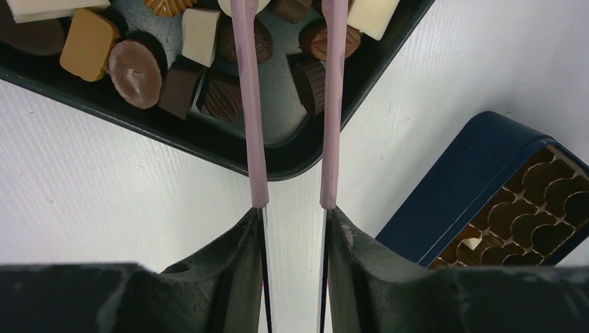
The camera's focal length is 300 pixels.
Which is closest to the camera between the tray located at column 203, row 135 and the round brown chocolate located at column 133, row 67?
Between the tray located at column 203, row 135 and the round brown chocolate located at column 133, row 67, the one more in the foreground is the round brown chocolate.

gripper aperture needed for the round brown chocolate located at column 133, row 67?
In reality, the round brown chocolate located at column 133, row 67 is 2.5cm wide.

what length is the round brown chocolate located at column 133, row 67
In the real world, the longest dimension of the round brown chocolate located at column 133, row 67 is about 3.5cm.

